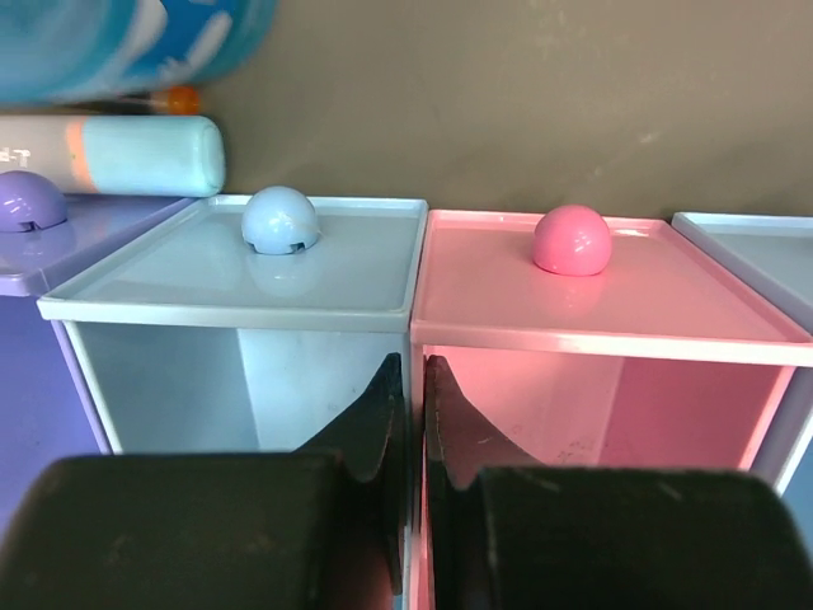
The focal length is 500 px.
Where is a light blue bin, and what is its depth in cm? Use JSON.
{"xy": [216, 346], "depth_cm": 17.3}
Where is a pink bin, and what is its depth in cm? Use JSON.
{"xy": [582, 384], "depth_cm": 18.7}
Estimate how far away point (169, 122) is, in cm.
15.2
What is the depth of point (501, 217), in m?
0.16
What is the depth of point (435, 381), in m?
0.12
